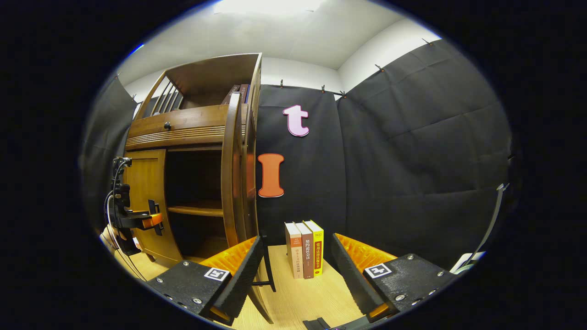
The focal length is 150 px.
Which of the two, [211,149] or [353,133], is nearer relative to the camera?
[211,149]

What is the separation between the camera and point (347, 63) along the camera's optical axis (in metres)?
1.706

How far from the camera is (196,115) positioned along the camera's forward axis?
0.371 meters

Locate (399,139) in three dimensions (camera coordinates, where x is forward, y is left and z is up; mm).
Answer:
(660, -600, 188)

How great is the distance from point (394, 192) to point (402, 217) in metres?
0.172

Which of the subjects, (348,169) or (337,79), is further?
(337,79)

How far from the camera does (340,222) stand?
39.05 inches

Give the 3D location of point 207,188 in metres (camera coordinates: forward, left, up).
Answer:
(0.695, 0.477, -0.129)

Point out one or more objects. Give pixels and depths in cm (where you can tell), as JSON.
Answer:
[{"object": "cloth wall", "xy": [412, 160], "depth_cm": 57.3}, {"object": "pale wood floor", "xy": [302, 298]}]

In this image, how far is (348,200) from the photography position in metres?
1.033

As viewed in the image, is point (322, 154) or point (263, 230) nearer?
point (263, 230)

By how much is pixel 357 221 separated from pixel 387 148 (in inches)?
23.28

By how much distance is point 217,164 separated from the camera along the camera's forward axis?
0.717 m

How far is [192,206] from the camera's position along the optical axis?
445 millimetres

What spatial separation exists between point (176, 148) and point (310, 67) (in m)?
2.471

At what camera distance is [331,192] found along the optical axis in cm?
101.3

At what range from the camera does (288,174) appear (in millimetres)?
971

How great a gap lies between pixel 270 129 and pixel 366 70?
163.4 centimetres
